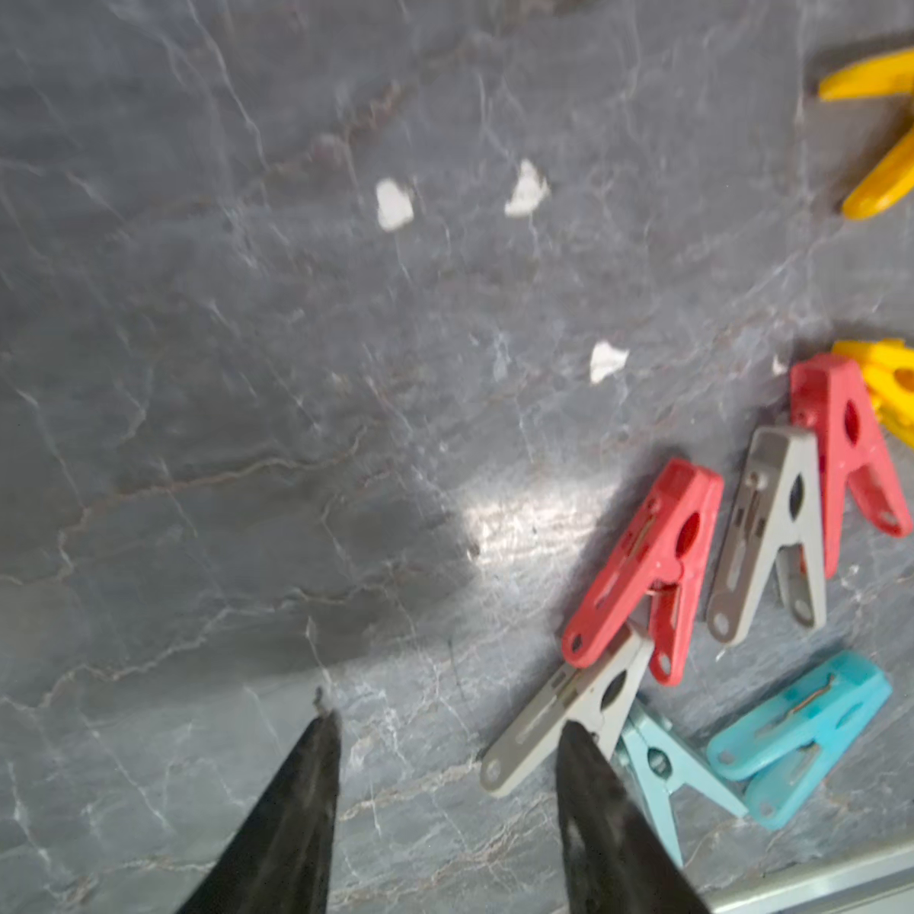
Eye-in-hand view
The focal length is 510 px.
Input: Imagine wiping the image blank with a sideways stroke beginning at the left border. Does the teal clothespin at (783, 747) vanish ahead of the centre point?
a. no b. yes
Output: a
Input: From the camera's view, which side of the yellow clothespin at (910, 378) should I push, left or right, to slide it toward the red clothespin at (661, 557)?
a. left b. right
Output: b
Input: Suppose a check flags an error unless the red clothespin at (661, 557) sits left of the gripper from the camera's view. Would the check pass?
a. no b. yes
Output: a
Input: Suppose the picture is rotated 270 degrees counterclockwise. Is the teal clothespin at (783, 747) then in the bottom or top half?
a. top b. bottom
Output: b
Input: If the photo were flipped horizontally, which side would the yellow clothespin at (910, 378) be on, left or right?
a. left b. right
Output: a
